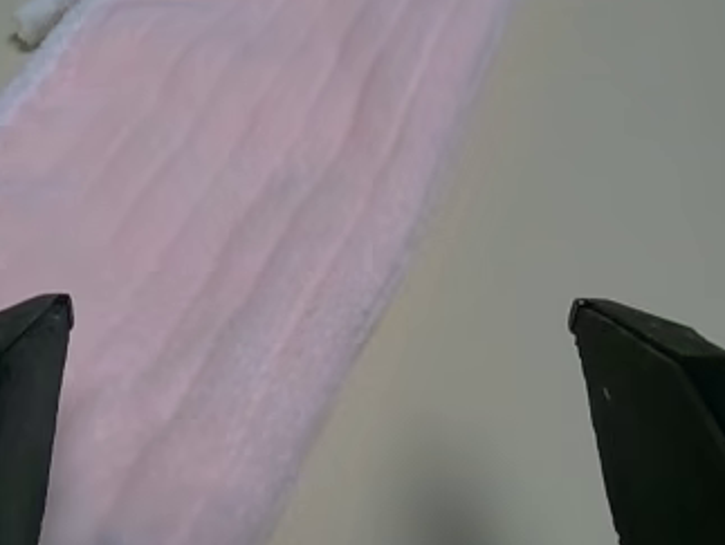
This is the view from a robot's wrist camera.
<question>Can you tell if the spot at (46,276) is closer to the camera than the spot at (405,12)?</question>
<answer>yes</answer>
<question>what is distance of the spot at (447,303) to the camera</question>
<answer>It's 20.3 cm away.</answer>
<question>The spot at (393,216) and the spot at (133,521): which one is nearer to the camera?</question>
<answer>The spot at (133,521) is closest.</answer>
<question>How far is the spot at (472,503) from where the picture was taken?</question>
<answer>17.3 cm, roughly.</answer>
